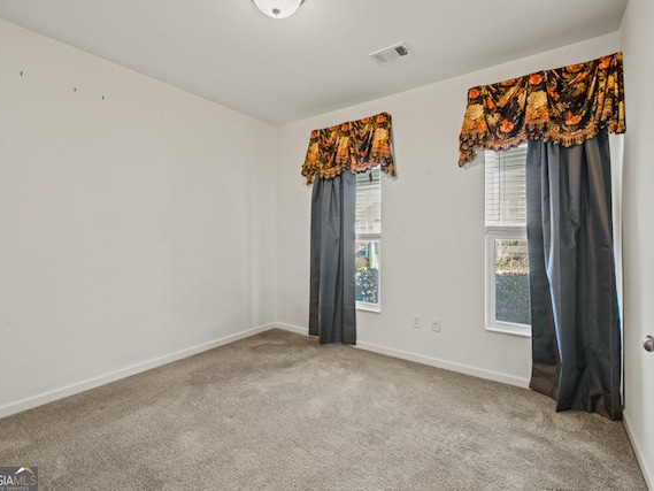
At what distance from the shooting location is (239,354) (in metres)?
3.35

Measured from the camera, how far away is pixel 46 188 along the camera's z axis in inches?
94.8

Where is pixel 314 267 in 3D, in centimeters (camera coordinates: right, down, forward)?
(-14, 25, 382)

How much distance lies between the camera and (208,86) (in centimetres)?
315

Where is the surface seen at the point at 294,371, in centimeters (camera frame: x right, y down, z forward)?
(-27, 109, 292)

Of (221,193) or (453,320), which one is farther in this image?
(221,193)

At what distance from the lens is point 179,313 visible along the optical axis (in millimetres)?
3246

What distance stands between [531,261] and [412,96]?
5.89 ft

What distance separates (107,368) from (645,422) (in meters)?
3.50

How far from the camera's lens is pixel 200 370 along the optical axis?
297cm

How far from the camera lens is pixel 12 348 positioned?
7.43 feet

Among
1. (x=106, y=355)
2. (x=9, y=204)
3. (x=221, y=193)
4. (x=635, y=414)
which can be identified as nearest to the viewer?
(x=635, y=414)

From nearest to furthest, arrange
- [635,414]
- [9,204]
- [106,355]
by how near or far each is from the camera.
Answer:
1. [635,414]
2. [9,204]
3. [106,355]

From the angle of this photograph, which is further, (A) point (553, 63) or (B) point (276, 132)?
(B) point (276, 132)

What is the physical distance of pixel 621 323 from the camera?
2.12 metres

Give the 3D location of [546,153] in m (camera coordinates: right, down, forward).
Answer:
(1.55, -0.65, 2.37)

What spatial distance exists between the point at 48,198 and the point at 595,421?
3.91m

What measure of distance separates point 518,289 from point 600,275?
1.93ft

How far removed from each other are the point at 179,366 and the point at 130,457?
127 cm

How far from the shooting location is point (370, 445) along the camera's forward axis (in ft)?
6.25

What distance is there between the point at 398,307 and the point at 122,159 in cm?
274

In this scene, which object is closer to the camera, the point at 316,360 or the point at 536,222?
the point at 536,222

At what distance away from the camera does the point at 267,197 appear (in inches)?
163
